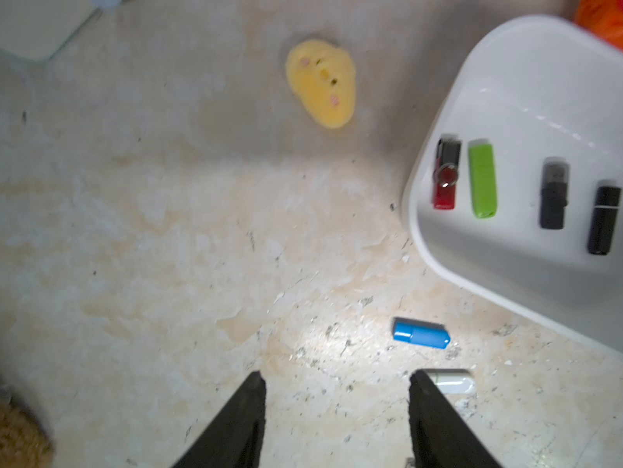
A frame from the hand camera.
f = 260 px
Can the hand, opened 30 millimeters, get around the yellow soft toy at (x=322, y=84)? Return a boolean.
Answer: false
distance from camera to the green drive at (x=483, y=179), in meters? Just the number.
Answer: 0.224
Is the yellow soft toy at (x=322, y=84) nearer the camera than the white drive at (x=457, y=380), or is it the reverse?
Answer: yellow soft toy
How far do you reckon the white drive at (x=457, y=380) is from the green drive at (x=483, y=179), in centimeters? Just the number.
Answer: 17.7
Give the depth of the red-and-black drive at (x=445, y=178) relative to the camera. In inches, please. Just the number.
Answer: 8.8
